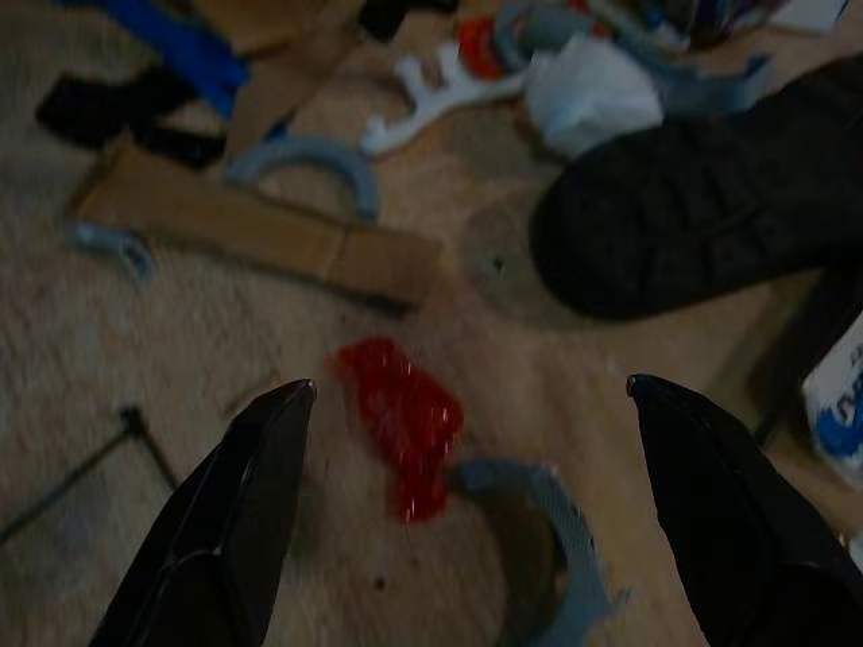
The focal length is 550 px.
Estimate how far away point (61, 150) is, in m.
0.237
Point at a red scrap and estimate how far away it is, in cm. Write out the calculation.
Position in the image: (399, 417)
Opposite edges: (378, 337), (445, 503)
Span in the image = √((445 - 378)² + (503 - 337)²) = 179 px
Real span ≈ 6.4 cm
Depth = focal length × real span / span in the image = 550 × 6.4 / 179 = 19.7 cm
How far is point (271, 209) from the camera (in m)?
0.227
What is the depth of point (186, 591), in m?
0.064
